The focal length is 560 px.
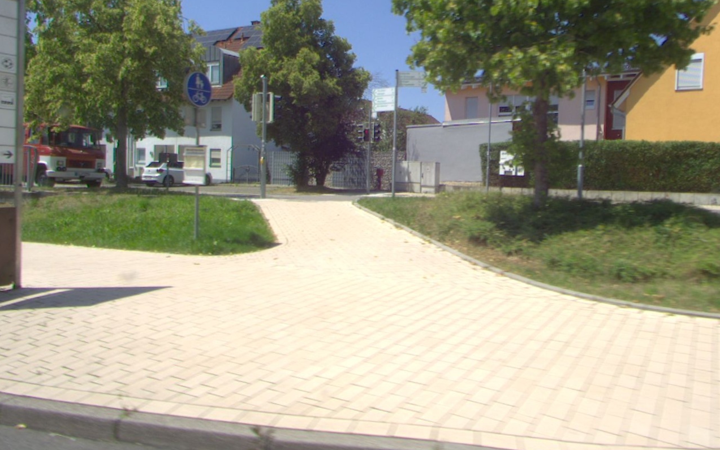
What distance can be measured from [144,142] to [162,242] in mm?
35473

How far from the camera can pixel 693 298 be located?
19.2 feet

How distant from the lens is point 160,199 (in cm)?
1556

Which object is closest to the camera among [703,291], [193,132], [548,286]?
[703,291]

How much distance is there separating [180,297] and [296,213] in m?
7.47

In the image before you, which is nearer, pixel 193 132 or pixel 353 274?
pixel 353 274

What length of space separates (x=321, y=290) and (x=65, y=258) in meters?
4.95

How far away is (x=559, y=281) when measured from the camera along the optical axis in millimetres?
6910

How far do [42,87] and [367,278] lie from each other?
14150mm

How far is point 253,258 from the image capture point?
9.22 meters

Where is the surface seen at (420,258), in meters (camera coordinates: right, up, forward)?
(0.98, -0.51, 8.80)

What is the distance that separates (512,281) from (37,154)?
15299mm

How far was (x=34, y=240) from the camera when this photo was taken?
40.9 ft

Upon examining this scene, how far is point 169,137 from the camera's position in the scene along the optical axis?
4141cm

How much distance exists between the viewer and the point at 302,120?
2656 centimetres

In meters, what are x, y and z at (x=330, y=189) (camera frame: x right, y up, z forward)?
(-1.40, 1.71, 27.60)

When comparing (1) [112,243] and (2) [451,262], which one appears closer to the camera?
(2) [451,262]

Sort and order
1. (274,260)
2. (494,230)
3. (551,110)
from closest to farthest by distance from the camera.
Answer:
(274,260)
(494,230)
(551,110)

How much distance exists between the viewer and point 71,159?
20646mm

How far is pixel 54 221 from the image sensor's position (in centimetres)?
1380

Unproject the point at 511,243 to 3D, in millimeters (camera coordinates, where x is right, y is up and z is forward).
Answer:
(2473, -298, 8914)

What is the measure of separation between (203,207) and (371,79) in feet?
49.9
